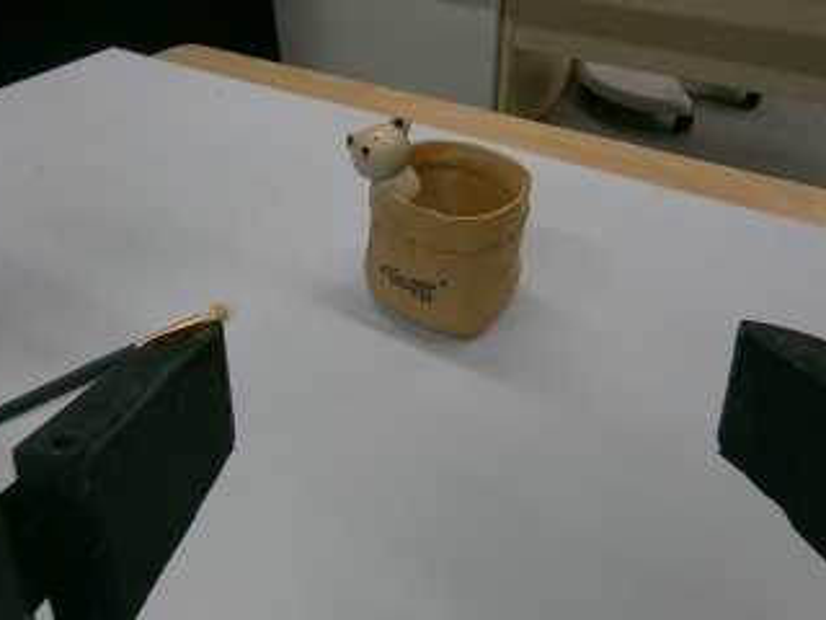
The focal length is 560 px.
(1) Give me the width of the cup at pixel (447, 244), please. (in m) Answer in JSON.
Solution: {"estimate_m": 0.074}
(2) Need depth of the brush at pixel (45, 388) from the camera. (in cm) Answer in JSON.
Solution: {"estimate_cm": 27.2}
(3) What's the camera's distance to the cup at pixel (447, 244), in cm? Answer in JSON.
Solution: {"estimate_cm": 25.4}
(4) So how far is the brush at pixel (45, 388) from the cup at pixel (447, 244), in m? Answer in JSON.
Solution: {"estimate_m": 0.208}
